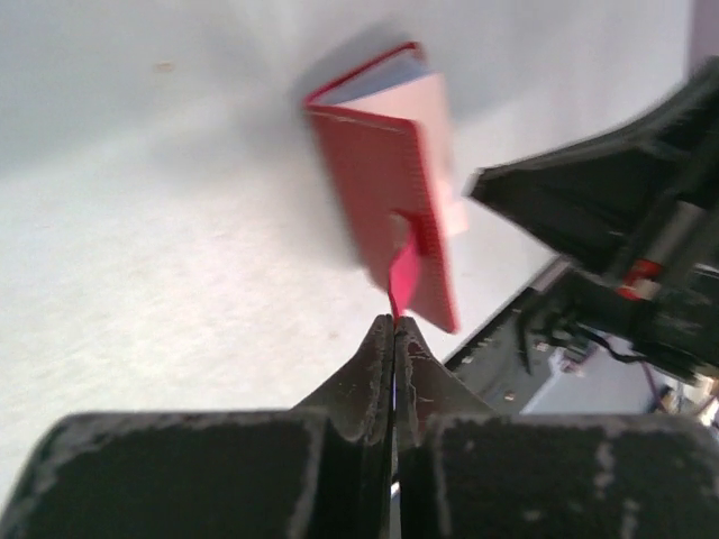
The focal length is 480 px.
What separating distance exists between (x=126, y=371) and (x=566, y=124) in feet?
1.162

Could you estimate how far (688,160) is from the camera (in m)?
0.181

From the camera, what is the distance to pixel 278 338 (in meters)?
0.262

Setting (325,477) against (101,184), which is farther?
(101,184)

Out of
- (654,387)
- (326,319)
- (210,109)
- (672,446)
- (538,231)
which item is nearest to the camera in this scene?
(672,446)

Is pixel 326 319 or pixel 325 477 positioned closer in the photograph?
pixel 325 477

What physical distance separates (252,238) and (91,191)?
69 millimetres

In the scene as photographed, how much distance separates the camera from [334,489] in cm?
4.1

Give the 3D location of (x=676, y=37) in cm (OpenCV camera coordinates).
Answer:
(32.3, -23.7, 46.2)

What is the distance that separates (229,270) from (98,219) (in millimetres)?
59

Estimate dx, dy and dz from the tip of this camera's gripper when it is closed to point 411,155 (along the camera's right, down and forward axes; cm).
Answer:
(0.8, -6.0, 2.8)

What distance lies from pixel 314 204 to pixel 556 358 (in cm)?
34.1

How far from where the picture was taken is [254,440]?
3.3 cm

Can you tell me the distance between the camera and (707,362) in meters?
0.346

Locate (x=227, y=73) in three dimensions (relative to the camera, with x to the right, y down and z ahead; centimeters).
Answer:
(-5.5, -8.3, 20.8)

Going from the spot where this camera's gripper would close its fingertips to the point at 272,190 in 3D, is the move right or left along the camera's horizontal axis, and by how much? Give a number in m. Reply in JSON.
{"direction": "left", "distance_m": 0.052}

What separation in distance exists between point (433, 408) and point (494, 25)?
29.1 cm

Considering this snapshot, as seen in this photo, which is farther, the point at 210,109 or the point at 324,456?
the point at 210,109

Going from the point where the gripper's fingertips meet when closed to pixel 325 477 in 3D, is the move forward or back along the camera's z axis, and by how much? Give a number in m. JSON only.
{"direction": "back", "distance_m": 0.112}

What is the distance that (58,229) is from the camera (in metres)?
0.187

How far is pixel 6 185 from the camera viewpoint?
0.174 metres

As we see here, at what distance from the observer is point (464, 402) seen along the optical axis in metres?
0.081

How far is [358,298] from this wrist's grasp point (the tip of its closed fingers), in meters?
0.143

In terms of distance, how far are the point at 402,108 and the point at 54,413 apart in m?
0.199

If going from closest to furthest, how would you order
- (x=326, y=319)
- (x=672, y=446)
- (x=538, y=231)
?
(x=672, y=446)
(x=538, y=231)
(x=326, y=319)

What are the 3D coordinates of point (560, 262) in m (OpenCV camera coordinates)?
(0.186, -0.007, 0.433)

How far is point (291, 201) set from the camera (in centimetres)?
24.4
